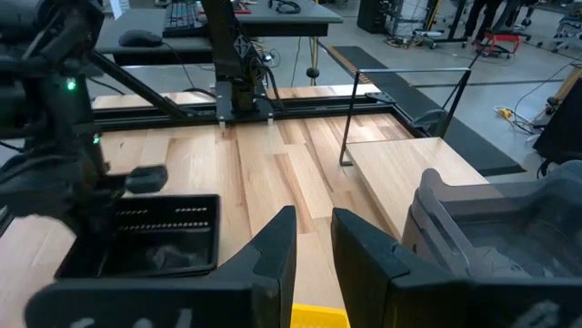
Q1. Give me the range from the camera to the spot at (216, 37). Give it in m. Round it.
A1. 0.56

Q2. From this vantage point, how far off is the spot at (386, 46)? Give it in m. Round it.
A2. 3.98

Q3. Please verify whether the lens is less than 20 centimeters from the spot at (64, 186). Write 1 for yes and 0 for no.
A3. 0

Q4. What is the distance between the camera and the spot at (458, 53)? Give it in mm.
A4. 3937

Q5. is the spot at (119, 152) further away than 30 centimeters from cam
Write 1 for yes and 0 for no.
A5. 1

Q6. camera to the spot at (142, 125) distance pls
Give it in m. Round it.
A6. 0.62

